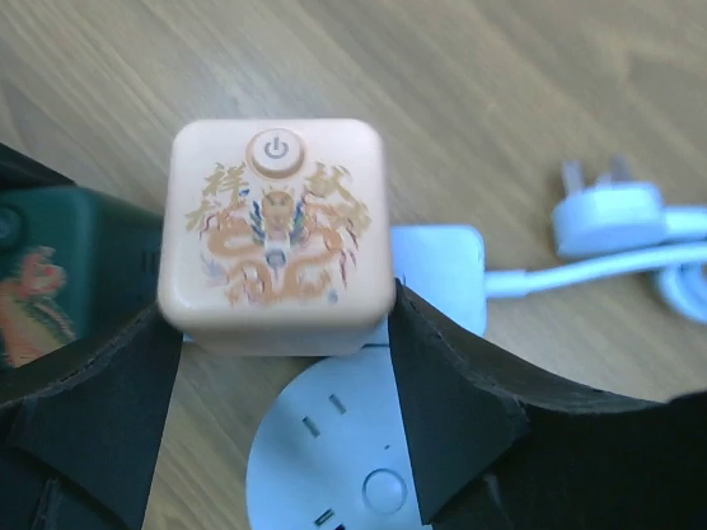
[request] fingertips—the round white power socket distance, in inches? Roughly is fine.
[reply] ~3 inches
[request] What about the cream adapter cube, within 2 inches of the jaw tips? (yes/no)
[reply] yes
